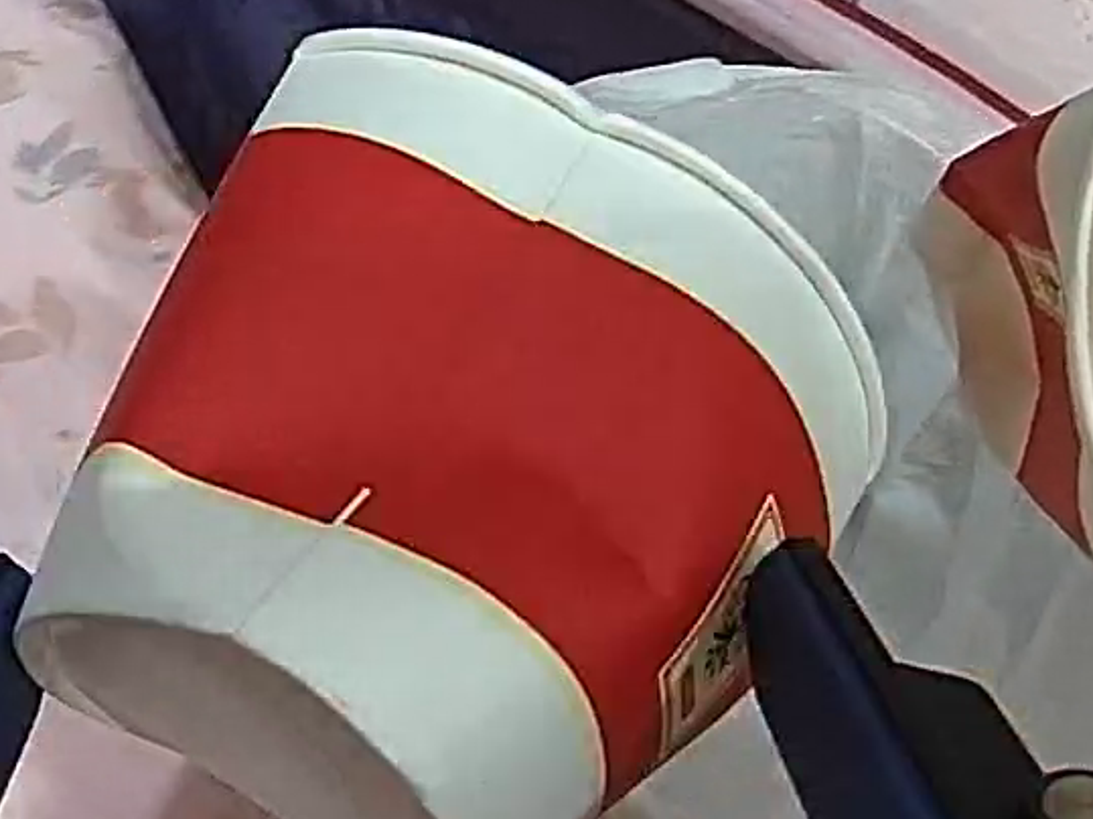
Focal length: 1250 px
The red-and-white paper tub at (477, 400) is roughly 7 cm across.
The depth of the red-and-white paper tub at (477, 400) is 12 cm.
